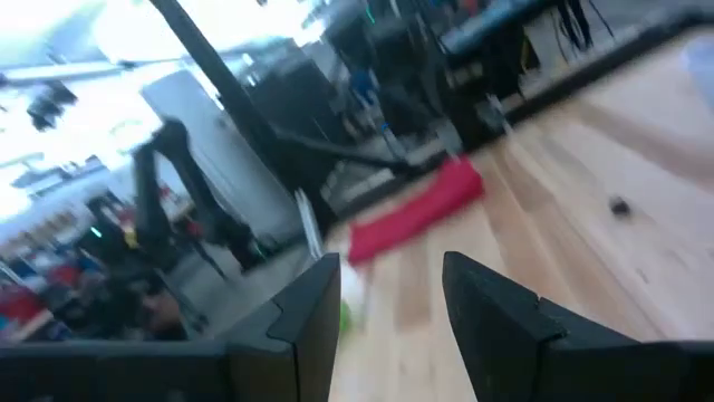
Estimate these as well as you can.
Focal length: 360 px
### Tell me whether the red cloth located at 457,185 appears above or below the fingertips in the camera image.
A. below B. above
B

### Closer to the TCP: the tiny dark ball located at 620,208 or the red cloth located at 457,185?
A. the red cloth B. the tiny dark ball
B

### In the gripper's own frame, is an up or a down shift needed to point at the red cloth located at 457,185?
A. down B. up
A

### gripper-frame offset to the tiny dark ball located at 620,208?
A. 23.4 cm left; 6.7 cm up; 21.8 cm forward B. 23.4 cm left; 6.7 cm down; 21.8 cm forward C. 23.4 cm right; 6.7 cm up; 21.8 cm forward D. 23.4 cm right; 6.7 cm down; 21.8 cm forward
D

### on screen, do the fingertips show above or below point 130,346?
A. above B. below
A

